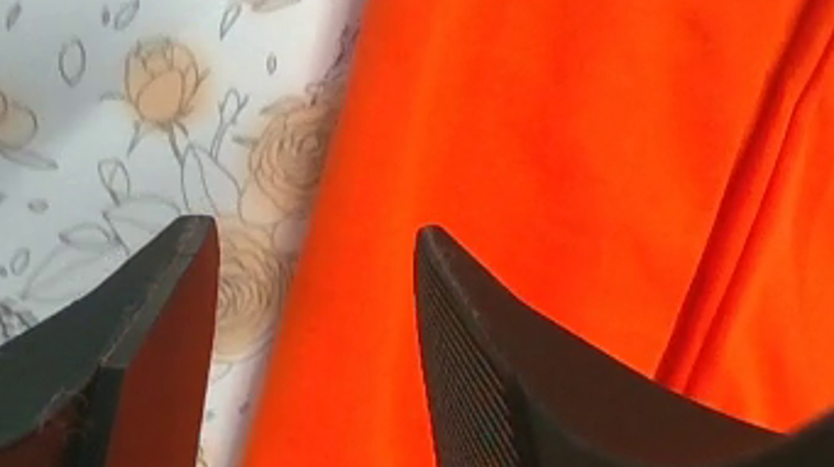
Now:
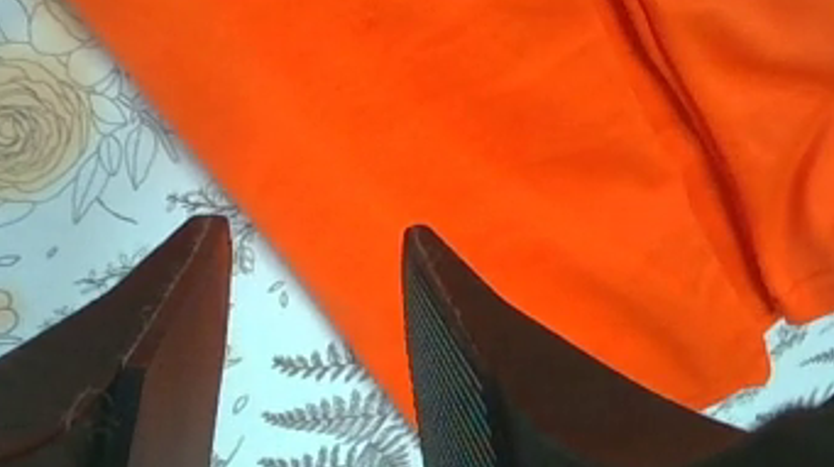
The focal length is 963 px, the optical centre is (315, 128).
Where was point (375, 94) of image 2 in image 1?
[567, 259]
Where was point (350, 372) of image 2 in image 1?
out of view
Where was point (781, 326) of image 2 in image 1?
out of view
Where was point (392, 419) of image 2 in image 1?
out of view
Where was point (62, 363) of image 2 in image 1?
on the gripper
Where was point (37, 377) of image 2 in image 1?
on the gripper
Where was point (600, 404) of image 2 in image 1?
on the gripper
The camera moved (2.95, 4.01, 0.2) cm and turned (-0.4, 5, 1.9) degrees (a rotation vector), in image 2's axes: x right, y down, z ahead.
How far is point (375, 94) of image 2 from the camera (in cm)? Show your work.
Same point in image 1: (567, 259)
Lens distortion: small
Corrected for the turn = (567, 259) rotated by (0.4, -5, -1.9) degrees = (483, 243)
Parallax in y = 243 − 94 = 149 px
Pixels from centre = 243 − 128 = 115 px
Depth = (focal length × move down − pixels from centre × move ahead) ÷ parallax = (963 × 4.01 − 115 × 0.2) ÷ 149 = (3861.63 − 23) ÷ 149 = 3838.63 ÷ 149 = 25.8 cm
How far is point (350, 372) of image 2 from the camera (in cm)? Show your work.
Same point in image 1: out of view, so can't triangulate
Depth ≈ 30.1 cm
